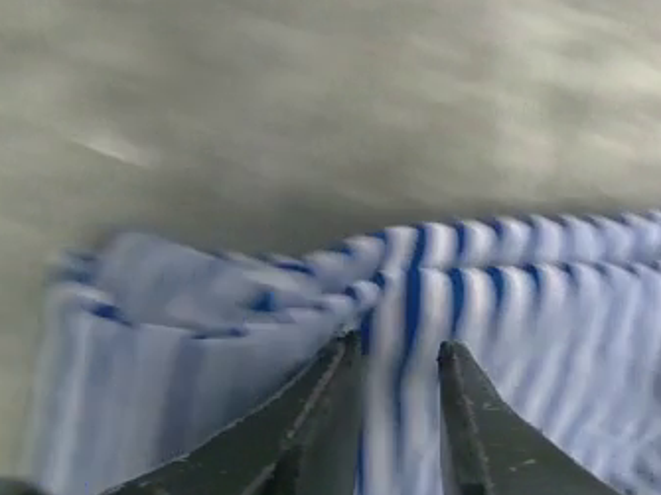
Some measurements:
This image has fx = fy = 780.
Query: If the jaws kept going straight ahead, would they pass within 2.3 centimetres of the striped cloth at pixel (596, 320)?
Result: No.
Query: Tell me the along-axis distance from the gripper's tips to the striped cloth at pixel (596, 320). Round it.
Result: Only counting the approach direction, the striped cloth at pixel (596, 320) is forward of the fingertip plane by 3 centimetres.
